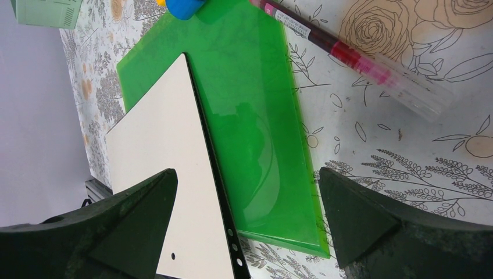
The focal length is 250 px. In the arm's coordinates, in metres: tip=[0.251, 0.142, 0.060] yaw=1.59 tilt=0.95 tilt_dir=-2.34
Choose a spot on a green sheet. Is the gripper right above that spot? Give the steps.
Green sheet: at (231, 40)
Going straight down, the gripper lands at: (299, 153)
Gap right in the picture ≈ -0.071 m
Gap up in the picture ≈ 0.085 m
Picture right, in the arm's axes = (cos(yaw), sin(yaw)) = (cos(1.59), sin(1.59)) = (-0.019, 1.000)
Picture up, in the arm's axes = (-sin(yaw), cos(yaw)) = (-1.000, -0.019)
Move = gap right × picture right + gap up × picture up = -0.071 × (-0.019, 1.000) + 0.085 × (-1.000, -0.019) = (-0.084, -0.073) m
Target = tip + move = (0.251, 0.142) + (-0.084, -0.073) = (0.167, 0.069) m
Length of the move = √((-0.084)² + (-0.073)²) = 0.111 m
Lined up (within 0.02 m)? 0.111 ≥ 0.02, so no
